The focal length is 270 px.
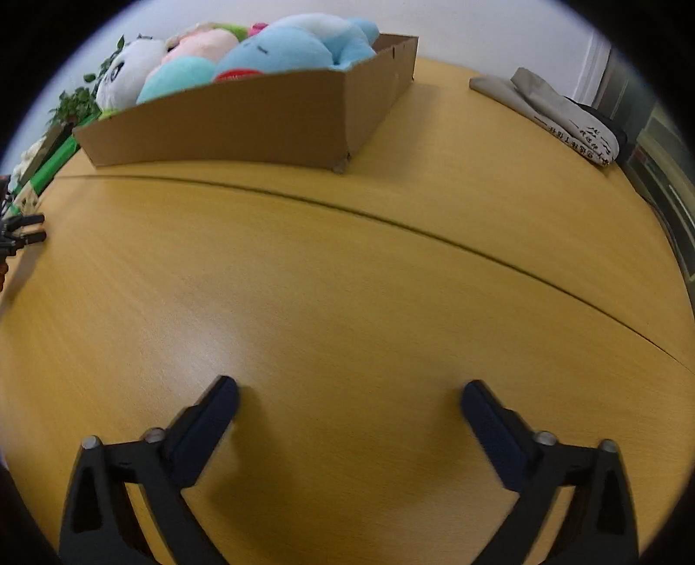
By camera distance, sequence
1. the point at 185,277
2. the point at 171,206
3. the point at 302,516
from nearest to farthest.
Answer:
the point at 302,516, the point at 185,277, the point at 171,206

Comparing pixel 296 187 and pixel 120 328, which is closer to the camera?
pixel 120 328

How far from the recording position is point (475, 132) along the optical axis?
0.778ft

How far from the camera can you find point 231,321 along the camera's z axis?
0.415 feet

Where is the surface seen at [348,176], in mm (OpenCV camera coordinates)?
(-1, -91, 181)

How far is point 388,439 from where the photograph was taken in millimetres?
101

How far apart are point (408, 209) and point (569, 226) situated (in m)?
0.156

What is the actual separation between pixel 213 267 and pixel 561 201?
30.2cm

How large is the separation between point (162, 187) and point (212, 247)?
0.118 meters

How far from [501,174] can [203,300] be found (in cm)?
25.7

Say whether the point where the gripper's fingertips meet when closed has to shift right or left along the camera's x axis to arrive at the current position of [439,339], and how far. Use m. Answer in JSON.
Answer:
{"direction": "right", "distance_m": 0.043}

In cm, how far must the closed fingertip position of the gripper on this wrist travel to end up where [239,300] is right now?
6.9

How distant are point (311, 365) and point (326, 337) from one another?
15 mm

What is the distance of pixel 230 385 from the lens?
103 mm

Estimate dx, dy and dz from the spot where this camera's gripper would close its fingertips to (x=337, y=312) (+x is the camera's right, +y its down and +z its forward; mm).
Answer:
(-7, -30, 0)

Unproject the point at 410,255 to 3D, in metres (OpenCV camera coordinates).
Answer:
(0.034, -0.025, 0.147)

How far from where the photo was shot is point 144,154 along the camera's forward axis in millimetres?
202

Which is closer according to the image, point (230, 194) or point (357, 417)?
point (357, 417)

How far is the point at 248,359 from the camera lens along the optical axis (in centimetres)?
11.7

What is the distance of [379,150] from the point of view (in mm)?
202

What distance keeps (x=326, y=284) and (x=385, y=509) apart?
11.2 centimetres

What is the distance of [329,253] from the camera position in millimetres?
146

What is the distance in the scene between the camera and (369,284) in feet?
0.449

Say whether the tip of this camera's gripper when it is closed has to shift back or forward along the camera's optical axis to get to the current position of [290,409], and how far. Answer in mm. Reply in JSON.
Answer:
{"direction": "back", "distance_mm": 22}

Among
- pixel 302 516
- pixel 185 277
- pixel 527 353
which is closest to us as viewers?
pixel 302 516

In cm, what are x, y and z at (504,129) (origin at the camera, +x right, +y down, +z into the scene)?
(20.6, -22.6, 25.6)

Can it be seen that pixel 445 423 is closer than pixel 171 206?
Yes
